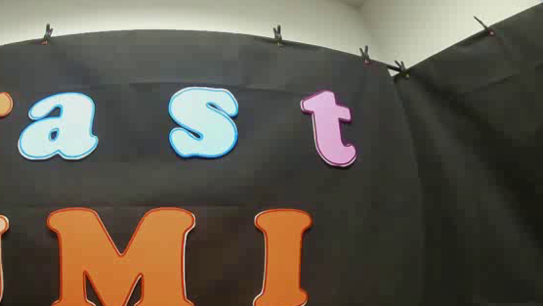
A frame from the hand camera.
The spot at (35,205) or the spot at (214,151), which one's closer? The spot at (35,205) sits closer.
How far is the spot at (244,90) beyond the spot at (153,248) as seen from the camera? Estimated 30.5 centimeters.
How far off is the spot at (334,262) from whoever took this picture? Approximately 83.6 centimeters.
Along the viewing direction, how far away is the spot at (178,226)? Roughly 71.3 centimeters from the viewpoint.
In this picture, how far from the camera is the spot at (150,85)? About 86.9 centimeters.
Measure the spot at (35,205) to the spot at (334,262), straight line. I get 82.6 centimeters.
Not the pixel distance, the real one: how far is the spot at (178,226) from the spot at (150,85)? Around 48.3 centimeters, point to point.
